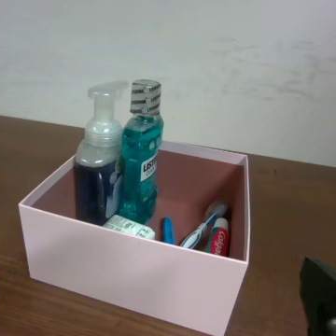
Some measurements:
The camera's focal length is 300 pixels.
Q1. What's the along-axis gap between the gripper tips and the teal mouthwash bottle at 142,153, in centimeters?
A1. Looks like 23.1 centimeters.

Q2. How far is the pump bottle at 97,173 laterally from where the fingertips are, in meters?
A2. 0.046 meters to the left, roughly.

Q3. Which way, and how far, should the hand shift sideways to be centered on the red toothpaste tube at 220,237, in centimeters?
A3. It's 9.3 centimeters to the right.

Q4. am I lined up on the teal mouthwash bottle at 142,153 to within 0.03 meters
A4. No.

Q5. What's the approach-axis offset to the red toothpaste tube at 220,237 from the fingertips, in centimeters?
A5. About 21.3 centimeters.

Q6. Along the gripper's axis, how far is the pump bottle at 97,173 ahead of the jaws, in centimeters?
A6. Looks like 22.3 centimeters.

